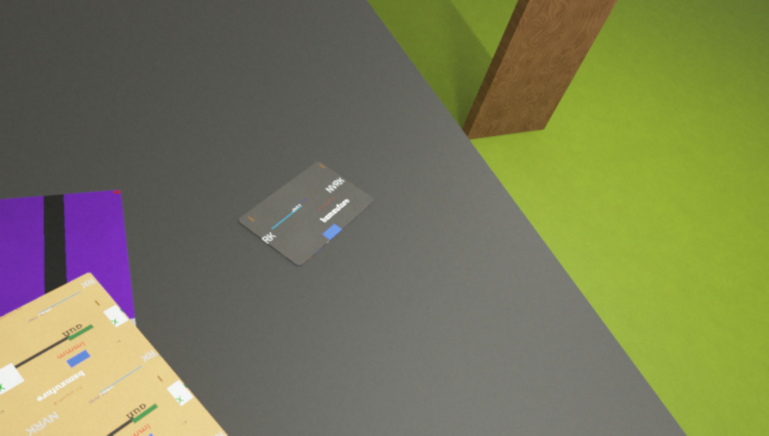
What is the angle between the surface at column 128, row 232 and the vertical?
around 88°

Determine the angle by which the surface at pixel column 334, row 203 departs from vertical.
around 90°

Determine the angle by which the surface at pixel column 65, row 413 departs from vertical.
around 90°

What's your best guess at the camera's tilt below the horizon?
around 46°

